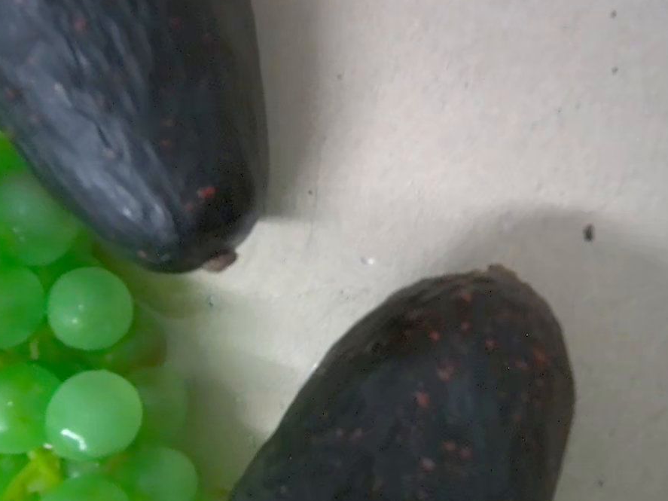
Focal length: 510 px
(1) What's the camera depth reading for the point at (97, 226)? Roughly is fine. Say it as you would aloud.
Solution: One hundred millimetres
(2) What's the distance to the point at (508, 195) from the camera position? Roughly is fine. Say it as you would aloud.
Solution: One hundred seven millimetres
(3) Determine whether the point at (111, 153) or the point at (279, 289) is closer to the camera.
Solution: The point at (111, 153)
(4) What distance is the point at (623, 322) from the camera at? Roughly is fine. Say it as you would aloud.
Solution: Ninety-seven millimetres
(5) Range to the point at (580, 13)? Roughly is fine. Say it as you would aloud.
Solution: One hundred three millimetres
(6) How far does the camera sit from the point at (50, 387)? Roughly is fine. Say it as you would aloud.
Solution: One hundred twelve millimetres
